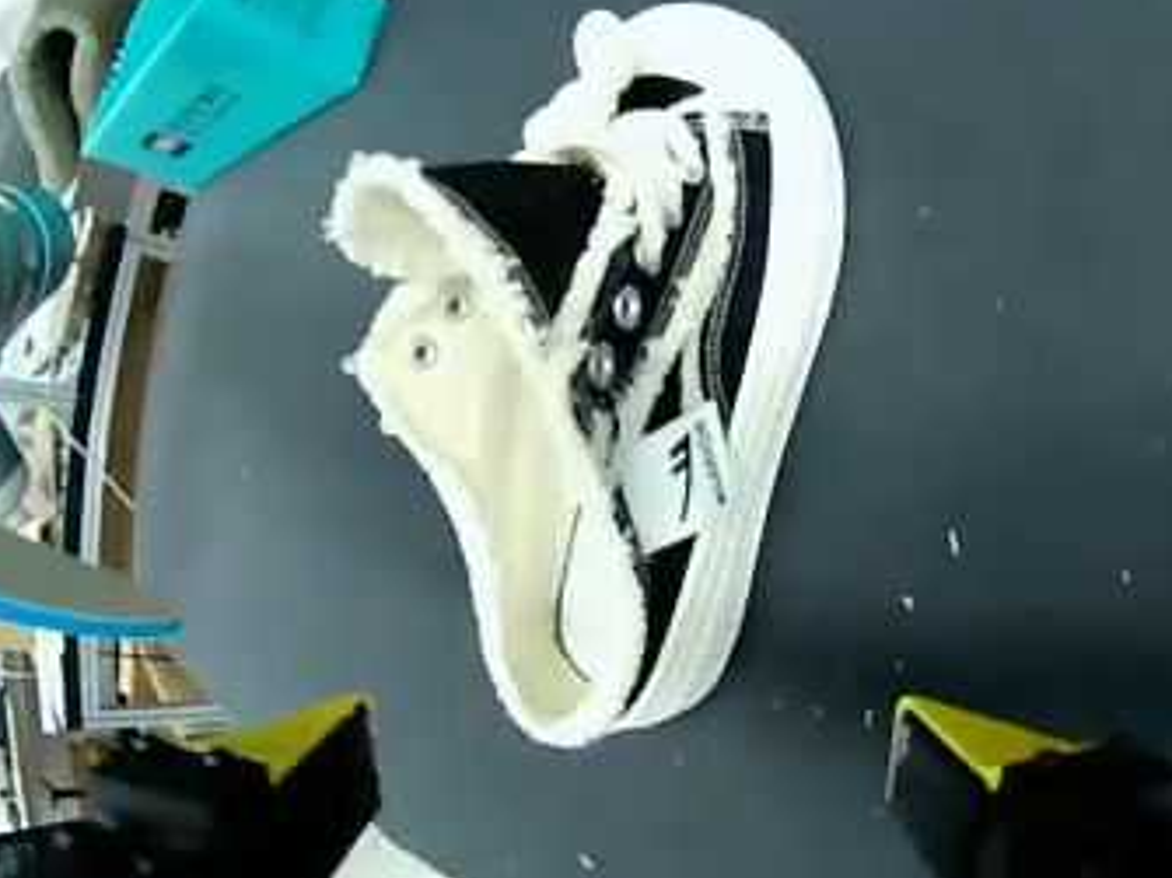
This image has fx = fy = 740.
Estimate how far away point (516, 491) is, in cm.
24.6
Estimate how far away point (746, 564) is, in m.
0.24
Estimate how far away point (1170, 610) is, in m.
0.16
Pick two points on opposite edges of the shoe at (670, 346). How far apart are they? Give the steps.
Real size ≈ 14.9 cm
Edges: (418, 461), (839, 270)
Size in the image = √((839 - 418)² + (461 - 270)²) = 462 px
